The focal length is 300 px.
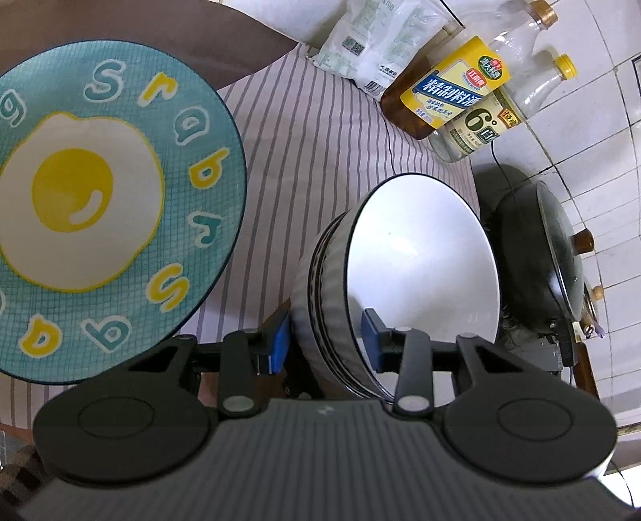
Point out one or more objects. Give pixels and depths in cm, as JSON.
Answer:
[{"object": "egg-patterned plate", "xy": [101, 200], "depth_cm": 12.7}]

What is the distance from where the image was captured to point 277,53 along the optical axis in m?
0.274

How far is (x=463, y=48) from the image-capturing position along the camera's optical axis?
0.249 meters

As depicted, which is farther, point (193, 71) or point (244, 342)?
point (193, 71)

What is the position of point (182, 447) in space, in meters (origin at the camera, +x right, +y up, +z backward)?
(-0.028, -0.039, -0.044)

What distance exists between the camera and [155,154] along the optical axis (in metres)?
0.150

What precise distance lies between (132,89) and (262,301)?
165mm

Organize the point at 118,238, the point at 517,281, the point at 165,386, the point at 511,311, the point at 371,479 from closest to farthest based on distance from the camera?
the point at 371,479, the point at 165,386, the point at 118,238, the point at 517,281, the point at 511,311

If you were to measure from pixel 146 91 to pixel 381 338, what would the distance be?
0.192 meters

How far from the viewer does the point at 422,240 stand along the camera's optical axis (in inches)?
7.39

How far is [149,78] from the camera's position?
0.464 feet

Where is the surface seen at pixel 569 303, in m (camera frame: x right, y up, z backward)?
(0.373, -0.080, -0.331)

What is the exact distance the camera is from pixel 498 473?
0.118 feet

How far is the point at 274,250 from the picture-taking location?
205 mm

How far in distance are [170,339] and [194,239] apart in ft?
0.233

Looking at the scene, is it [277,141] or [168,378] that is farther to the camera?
[277,141]

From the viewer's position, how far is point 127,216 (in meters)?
0.136

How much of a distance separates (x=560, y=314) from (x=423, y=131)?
0.350m
